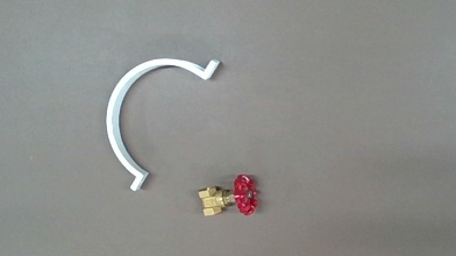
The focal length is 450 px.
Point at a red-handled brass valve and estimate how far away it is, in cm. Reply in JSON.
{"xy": [215, 198], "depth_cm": 58.6}
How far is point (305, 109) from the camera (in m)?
0.582
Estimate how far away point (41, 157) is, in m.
0.614
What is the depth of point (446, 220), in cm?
59.6
